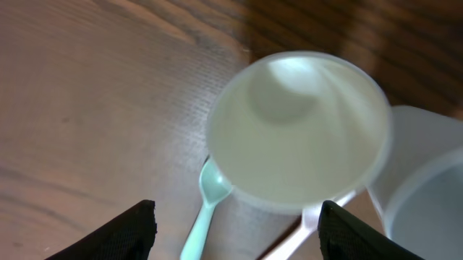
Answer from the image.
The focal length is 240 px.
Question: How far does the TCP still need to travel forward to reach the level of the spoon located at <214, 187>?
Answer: 9.7 centimeters

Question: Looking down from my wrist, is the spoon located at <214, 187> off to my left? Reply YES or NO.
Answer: YES

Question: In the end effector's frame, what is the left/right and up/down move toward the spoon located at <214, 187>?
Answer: left: 1.6 centimeters; down: 6.8 centimeters

